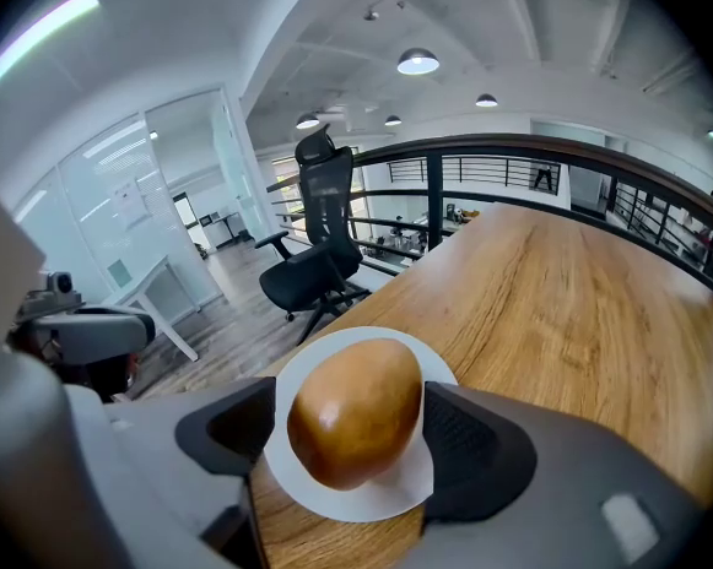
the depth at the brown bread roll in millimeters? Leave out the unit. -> 63
